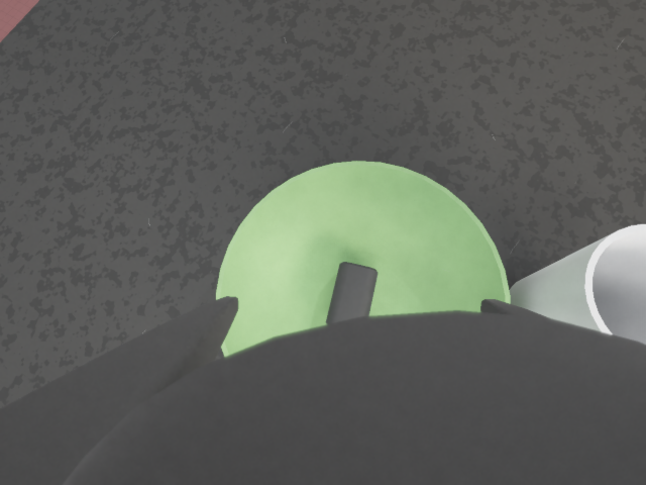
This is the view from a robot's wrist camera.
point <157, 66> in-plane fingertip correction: left by 17.9 cm; up by 13.0 cm
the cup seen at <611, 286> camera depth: 20.5 cm
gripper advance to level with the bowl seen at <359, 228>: 14.8 cm
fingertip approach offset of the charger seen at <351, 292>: 10.4 cm
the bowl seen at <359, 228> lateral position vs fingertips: right by 1.2 cm
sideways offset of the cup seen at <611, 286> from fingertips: right by 16.1 cm
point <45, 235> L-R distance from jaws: left by 25.7 cm
